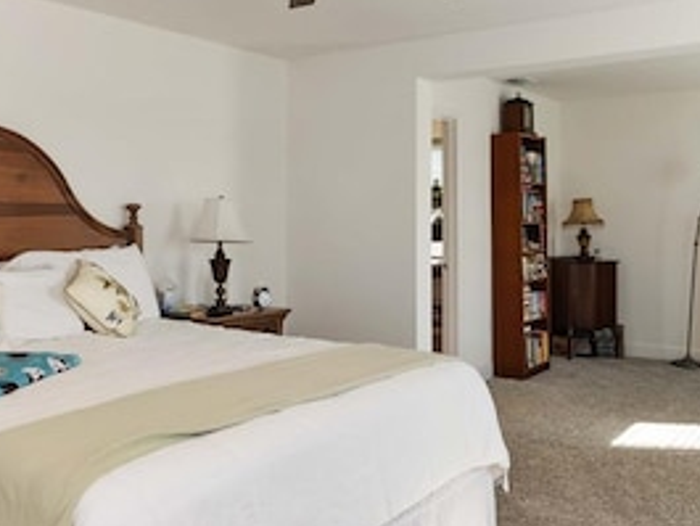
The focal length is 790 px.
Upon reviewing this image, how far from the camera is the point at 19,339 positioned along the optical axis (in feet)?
10.1

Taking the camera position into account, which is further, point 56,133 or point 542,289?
point 542,289

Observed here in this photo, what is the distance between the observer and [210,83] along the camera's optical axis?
4.92 meters

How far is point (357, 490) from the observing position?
2.23 metres

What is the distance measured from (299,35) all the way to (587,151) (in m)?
3.91

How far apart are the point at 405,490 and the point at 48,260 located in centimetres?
205

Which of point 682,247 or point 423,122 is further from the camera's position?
point 682,247

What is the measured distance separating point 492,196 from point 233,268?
8.09 ft

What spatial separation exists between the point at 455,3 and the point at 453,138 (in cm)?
201

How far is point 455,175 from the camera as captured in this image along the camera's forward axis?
617 cm

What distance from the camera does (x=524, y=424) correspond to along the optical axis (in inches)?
201

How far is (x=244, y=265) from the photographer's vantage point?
527cm

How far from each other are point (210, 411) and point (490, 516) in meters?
1.38

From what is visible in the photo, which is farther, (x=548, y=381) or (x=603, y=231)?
(x=603, y=231)

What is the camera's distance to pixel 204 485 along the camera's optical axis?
5.61 ft

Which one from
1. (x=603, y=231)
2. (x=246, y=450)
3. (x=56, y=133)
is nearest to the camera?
(x=246, y=450)

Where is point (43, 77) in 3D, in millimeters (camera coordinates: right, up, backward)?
(-1572, 951, -3838)

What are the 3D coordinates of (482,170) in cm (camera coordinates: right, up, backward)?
(99, 73, -652)

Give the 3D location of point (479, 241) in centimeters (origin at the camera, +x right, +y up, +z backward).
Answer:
(97, 17, -652)

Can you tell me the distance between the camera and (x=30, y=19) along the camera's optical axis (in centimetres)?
375

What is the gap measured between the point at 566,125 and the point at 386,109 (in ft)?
10.7

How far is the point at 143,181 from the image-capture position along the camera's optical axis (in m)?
4.46

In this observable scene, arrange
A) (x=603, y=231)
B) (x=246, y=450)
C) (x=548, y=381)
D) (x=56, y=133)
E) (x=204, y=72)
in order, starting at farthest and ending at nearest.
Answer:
(x=603, y=231)
(x=548, y=381)
(x=204, y=72)
(x=56, y=133)
(x=246, y=450)
